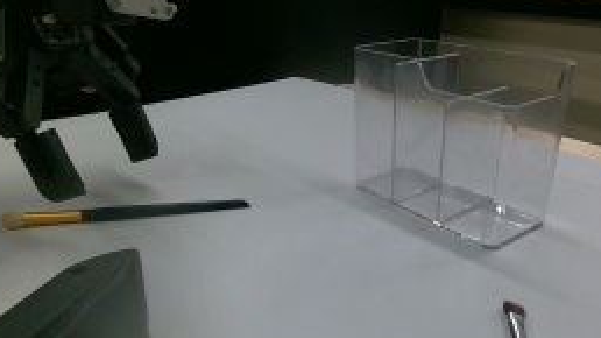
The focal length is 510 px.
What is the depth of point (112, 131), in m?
0.51
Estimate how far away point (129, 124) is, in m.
0.35
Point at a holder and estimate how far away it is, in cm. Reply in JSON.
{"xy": [457, 103], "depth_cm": 27.5}
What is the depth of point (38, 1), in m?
0.27
